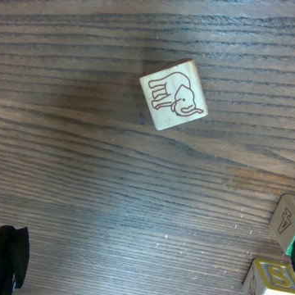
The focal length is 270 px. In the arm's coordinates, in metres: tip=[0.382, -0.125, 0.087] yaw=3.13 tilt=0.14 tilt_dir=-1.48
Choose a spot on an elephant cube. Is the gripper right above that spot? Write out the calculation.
Elephant cube: pixel (173, 96)
Spot straight below the gripper: (151, 154)
Error right in the picture ≈ 0.011 m
Error up in the picture ≈ 0.044 m
Picture right, in the arm's axes = (cos(yaw), sin(yaw)) = (cos(3.13), sin(3.13)) = (-1.000, 0.012)
Picture up, in the arm's axes = (-sin(yaw), cos(yaw)) = (-0.012, -1.000)
Move = error right · picture right + error up · picture up = 0.011 · (-1.000, 0.012) + 0.044 · (-0.012, -1.000) = (-0.012, -0.044) m
Goal = tip + move = (0.382, -0.125) + (-0.012, -0.044) = (0.370, -0.169) m
Length of the move = √((-0.012)² + (-0.044)²) = 0.046 m
Lined up (within 0.02 m)? 0.046 ≥ 0.02, so no
